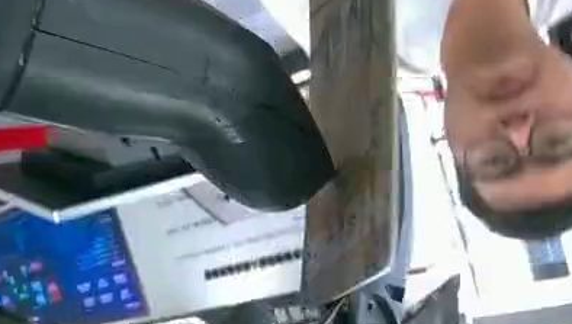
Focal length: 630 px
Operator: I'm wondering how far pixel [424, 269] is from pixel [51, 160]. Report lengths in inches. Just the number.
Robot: 177.6
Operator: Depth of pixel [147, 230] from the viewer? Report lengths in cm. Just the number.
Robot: 640.3
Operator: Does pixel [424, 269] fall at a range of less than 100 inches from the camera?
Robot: nope
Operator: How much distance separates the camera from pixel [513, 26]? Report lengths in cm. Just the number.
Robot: 71.7
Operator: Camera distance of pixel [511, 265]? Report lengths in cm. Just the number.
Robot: 527.2
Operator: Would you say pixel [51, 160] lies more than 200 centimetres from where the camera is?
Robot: nope
